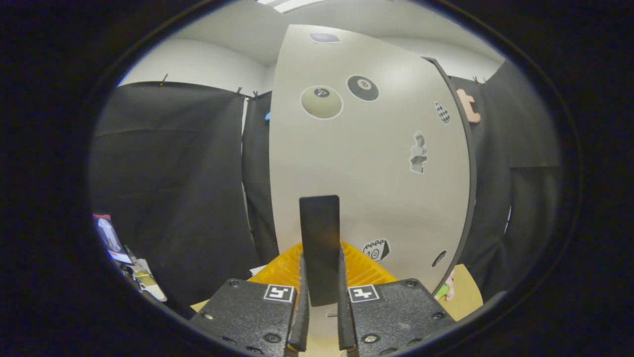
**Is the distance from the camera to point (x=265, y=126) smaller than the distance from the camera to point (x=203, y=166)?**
no

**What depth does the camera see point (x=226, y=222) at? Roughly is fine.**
0.86 meters

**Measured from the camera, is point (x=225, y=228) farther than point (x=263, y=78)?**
no

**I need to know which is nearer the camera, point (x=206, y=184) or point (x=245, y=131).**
point (x=206, y=184)

